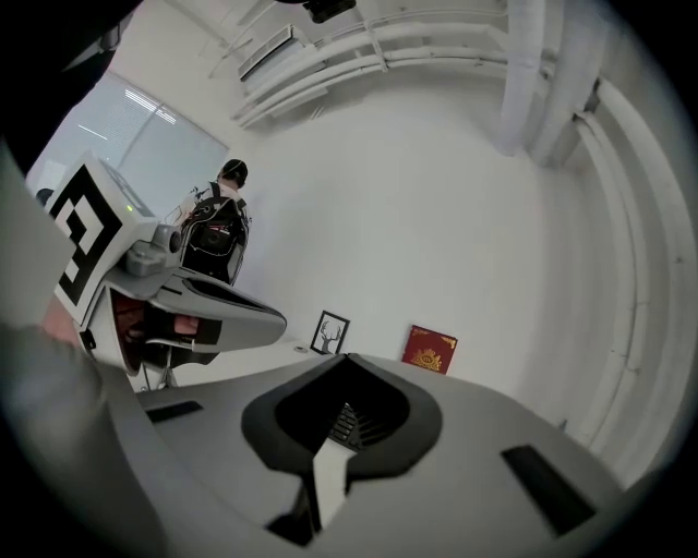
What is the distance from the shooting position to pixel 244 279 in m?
1.166

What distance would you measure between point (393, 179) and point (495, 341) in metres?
0.891

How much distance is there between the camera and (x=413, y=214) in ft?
2.340

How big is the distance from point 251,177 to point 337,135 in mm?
1125

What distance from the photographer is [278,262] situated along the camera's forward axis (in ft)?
3.370

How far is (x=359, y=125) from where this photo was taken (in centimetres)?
99.5

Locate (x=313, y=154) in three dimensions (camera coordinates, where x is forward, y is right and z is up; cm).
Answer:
(113.0, -29.4, 98.0)

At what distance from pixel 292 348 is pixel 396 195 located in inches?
35.44

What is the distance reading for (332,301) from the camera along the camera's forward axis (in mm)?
808

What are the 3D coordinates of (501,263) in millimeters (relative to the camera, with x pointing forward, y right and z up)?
(521, 605, 51)

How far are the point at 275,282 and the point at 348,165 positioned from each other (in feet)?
2.943

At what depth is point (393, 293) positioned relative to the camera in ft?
2.268

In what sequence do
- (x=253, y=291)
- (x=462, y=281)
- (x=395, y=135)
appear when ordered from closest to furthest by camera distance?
(x=462, y=281) → (x=395, y=135) → (x=253, y=291)

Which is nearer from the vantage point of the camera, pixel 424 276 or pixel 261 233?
pixel 424 276

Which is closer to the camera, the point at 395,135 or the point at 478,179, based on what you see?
the point at 478,179

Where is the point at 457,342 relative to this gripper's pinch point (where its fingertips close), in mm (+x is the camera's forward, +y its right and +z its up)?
(438, 422, -206)

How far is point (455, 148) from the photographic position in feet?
2.191

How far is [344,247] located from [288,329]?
1.843ft

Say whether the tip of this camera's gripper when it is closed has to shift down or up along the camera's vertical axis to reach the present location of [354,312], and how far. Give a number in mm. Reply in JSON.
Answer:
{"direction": "down", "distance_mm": 115}

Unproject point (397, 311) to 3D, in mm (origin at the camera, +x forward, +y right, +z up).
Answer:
(669, 200, -149)

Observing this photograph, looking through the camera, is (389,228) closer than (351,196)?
Yes

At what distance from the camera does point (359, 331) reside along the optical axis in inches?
28.38

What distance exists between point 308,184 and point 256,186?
764mm

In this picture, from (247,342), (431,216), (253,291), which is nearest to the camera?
(247,342)

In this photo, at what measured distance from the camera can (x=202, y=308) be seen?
7.1 centimetres

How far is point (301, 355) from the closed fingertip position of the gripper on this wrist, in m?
0.661

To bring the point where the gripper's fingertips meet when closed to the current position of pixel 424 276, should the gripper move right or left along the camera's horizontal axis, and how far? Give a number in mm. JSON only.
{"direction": "right", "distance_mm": 317}
